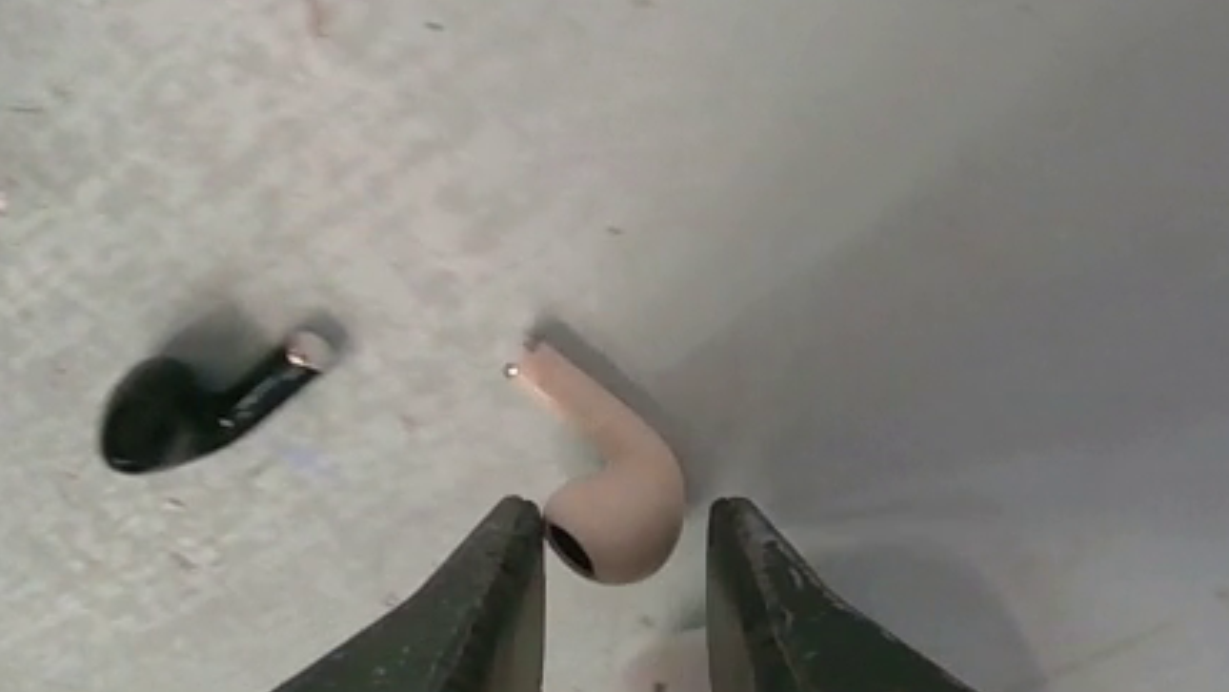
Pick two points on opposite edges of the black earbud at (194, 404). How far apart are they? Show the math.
Physical size ≈ 2.7 cm
Opposite edges: (100, 426), (315, 378)
Apparent size = sqrt((315 - 100)^2 + (426 - 378)^2) = 220 px
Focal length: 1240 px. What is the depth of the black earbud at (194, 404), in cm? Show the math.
Depth = focal length * physical size / apparent size = 1240 * 2.7 / 220 = 15.2 cm
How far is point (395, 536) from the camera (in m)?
0.17
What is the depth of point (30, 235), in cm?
15.6
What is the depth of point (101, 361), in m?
0.17
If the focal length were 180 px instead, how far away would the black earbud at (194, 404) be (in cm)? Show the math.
Depth = focal length * physical size / apparent size = 180 * 2.7 / 220 = 2.2 cm
